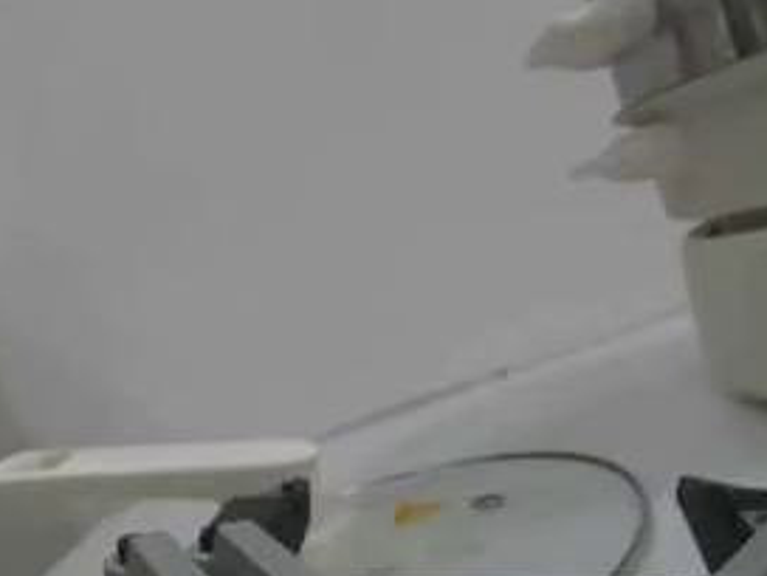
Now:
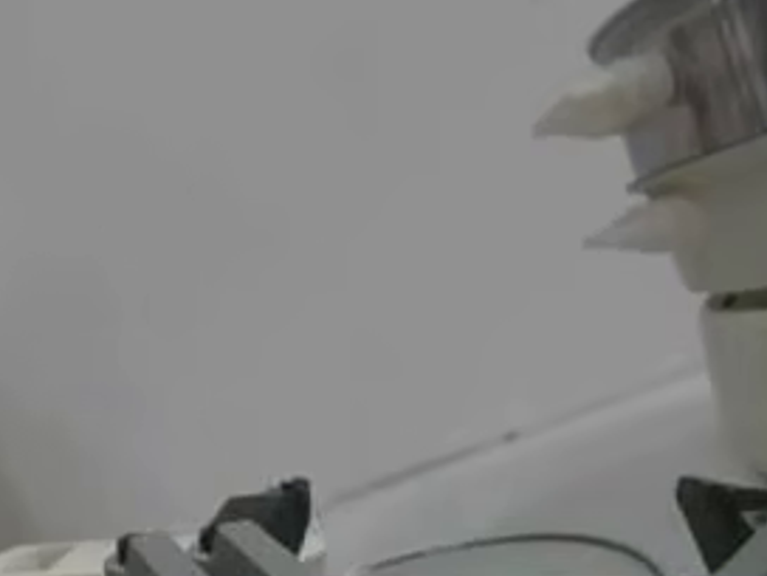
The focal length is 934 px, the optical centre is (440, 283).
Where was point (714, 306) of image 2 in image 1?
[697, 235]
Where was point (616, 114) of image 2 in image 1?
[602, 44]
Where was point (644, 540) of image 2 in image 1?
[635, 460]
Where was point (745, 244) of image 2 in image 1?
[723, 168]
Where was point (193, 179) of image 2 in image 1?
[192, 114]
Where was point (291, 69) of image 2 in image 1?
[290, 6]
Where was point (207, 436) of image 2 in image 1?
[205, 366]
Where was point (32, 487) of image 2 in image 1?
[35, 413]
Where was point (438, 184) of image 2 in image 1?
[433, 123]
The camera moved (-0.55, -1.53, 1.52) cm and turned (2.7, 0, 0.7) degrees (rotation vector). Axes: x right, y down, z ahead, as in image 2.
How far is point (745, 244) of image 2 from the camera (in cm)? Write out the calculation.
Match in image 1: (723, 168)
Lens distortion: small
Without the rotation = (723, 168) rotated by (-2.7, 0, -0.7) degrees = (721, 209)
Shift in y = 209 - 244 = -35 px
Pixels from centre = 209 - 283 = -74 px
Depth = (focal length · move down - pixels from centre · move ahead) / shift = (934 · (-1.53) - (-74) · 1.52) / (-35) = (-1429.02 - (-112.48)) / (-35) = -1316.54 / (-35) = 37.6 cm
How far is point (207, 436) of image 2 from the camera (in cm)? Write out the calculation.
Match in image 1: (205, 366)
Lens distortion: small
Without the rotation = (205, 366) rotated by (-2.7, 0, -0.7) degrees = (205, 413)
Shift in y = 413 - 436 = -23 px
Pixels from centre = 413 - 283 = 130 px
Depth = (focal length · move down - pixels from centre · move ahead) / shift = (934 · (-1.53) - 130 · 1.52) / (-23) = (-1429.02 - 197.6) / (-23) = -1626.62 / (-23) = 70.7 cm
